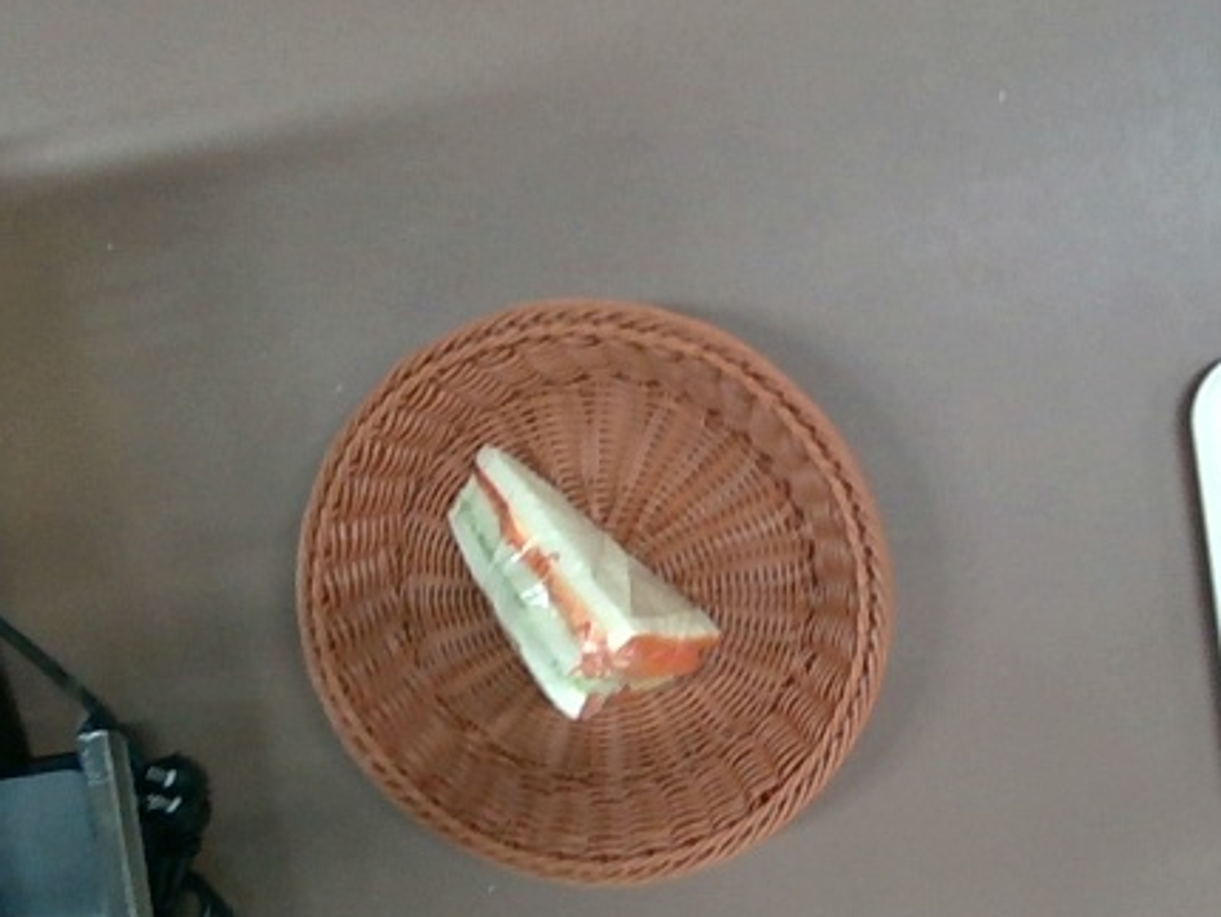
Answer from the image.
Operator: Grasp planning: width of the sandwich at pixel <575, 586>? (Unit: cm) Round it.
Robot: 7 cm
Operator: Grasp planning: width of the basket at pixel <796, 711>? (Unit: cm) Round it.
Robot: 29 cm
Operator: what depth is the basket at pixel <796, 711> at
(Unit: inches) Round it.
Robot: 23 in
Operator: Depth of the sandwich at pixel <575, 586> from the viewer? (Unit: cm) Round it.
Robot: 49 cm
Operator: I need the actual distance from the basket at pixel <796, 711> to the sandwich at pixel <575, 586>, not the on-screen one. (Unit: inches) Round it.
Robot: 6 in
